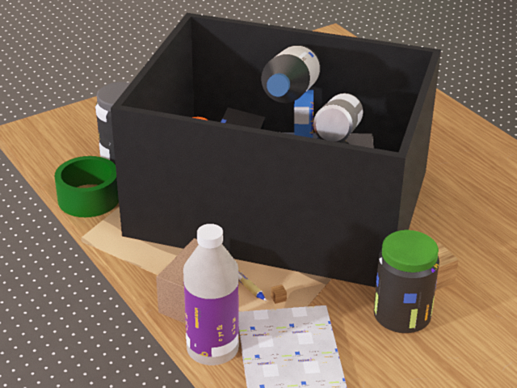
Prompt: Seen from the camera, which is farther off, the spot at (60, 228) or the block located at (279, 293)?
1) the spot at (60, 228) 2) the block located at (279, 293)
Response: 1

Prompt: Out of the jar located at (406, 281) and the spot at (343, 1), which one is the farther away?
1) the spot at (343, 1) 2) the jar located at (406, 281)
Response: 1

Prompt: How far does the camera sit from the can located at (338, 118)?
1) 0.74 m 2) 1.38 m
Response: 2

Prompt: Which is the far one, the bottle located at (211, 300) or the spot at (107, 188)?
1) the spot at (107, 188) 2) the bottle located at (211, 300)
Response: 1

